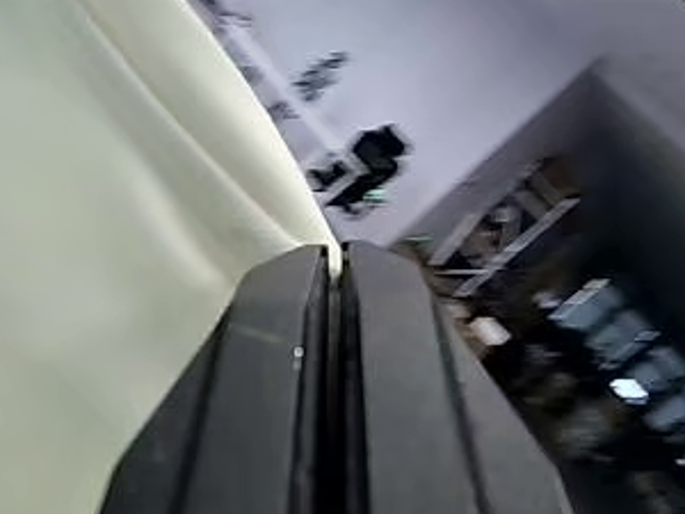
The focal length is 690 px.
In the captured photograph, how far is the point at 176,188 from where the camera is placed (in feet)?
0.40

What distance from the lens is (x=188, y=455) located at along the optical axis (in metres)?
0.06

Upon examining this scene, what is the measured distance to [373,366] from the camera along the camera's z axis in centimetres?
6.8

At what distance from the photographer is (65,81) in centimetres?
14.3

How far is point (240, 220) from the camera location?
0.11 metres

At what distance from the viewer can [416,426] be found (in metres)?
0.06

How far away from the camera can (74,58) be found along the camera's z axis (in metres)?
0.14

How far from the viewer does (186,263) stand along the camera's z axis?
0.392 ft

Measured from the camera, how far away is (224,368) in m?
0.07

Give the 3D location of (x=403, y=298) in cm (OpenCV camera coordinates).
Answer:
(0.7, 0.5, 7.7)

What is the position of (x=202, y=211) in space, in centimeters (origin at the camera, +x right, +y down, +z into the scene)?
(-2.4, -0.8, 11.9)
